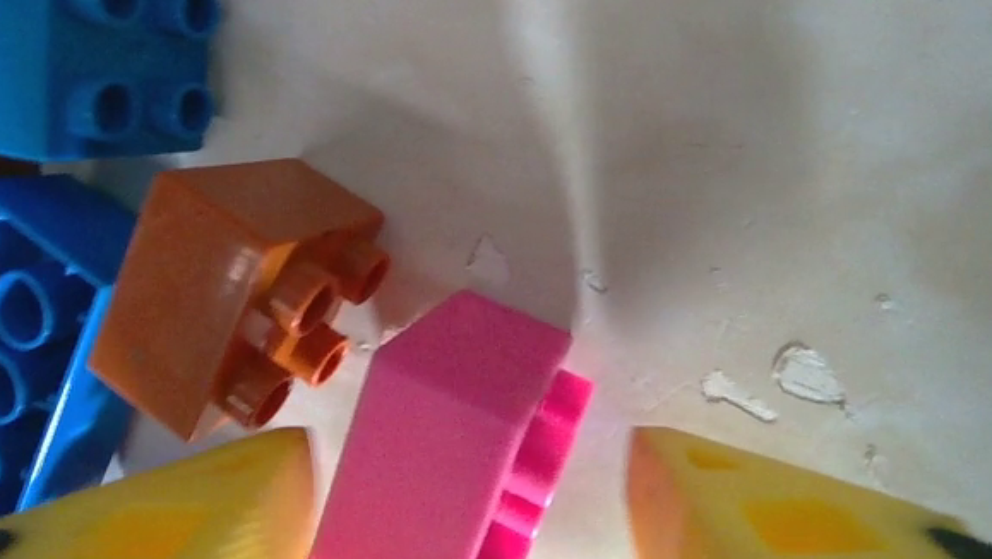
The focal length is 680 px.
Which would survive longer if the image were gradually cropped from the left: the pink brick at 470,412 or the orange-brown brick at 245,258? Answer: the pink brick
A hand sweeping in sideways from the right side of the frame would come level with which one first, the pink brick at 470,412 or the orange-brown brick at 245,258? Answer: the pink brick
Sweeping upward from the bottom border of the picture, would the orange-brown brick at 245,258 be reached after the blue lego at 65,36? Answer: no
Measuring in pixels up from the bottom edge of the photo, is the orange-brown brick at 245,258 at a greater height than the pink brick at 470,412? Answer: yes
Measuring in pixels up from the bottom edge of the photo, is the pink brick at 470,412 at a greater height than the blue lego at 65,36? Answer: no
